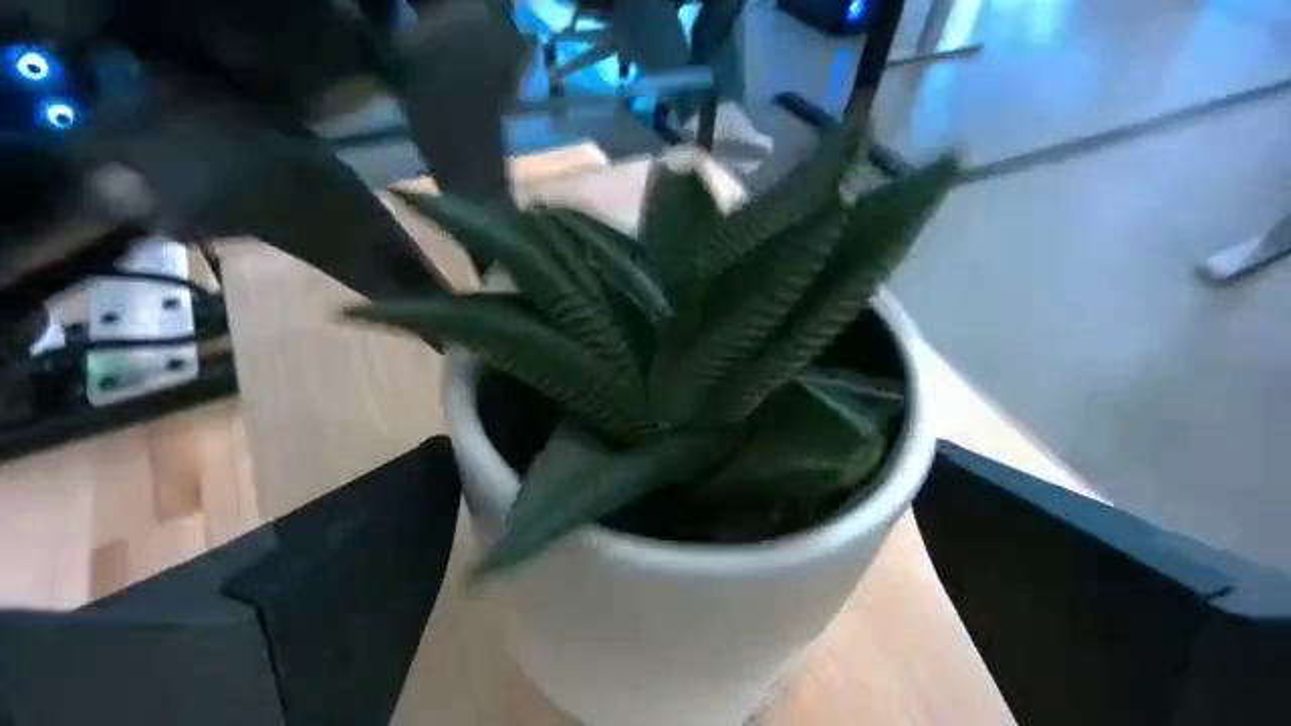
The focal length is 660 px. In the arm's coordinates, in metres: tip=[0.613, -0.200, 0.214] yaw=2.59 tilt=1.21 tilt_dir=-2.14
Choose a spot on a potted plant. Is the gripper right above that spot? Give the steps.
Potted plant: at (676, 454)
Spot straight below the gripper: (705, 474)
Offset right in the image ≈ -0.006 m
Offset up in the image ≈ -0.014 m (as if seen from straight overhead; perspective puts the point's pixel above the landing spot)
Image right, in the arm's axes = (cos(yaw), sin(yaw)) = (cos(2.59), sin(2.59)) = (-0.852, 0.524)
Image up, in the arm's axes = (-sin(yaw), cos(yaw)) = (-0.524, -0.852)
Move = offset right × image right + offset up × image up = -0.006 × (-0.852, 0.524) + (-0.014) × (-0.524, -0.852) = (0.012, 0.009) m
Goal = tip + move = (0.613, -0.200) + (0.012, 0.009) = (0.625, -0.191) m
Distance to move = √(0.012² + 0.009²) = 0.015 m
Lined up (within 0.02 m)? 0.015 < 0.02, so yes
